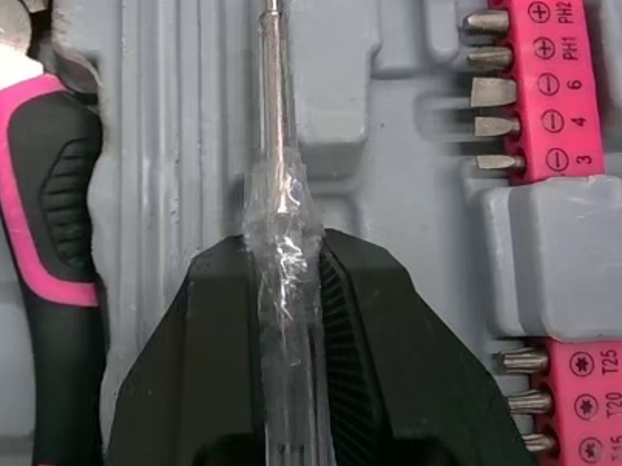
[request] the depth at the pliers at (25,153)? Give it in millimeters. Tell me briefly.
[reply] The pliers at (25,153) appears at a camera distance of 103 mm.
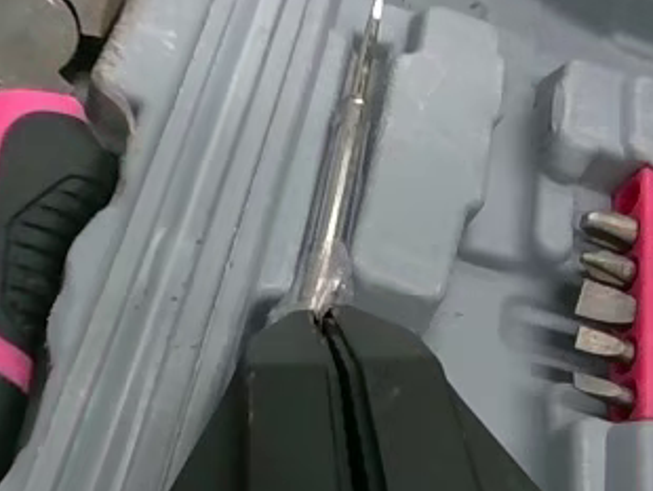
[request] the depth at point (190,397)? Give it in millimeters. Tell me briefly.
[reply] Point (190,397) appears at a camera distance of 103 mm.
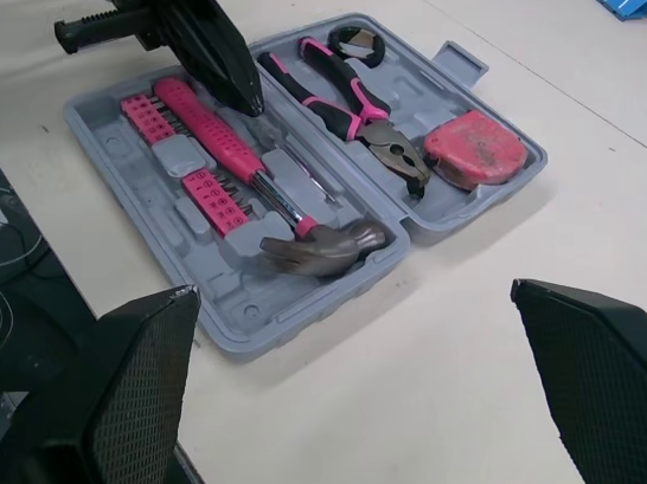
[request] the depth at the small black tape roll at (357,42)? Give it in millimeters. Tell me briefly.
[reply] The small black tape roll at (357,42) appears at a camera distance of 383 mm.
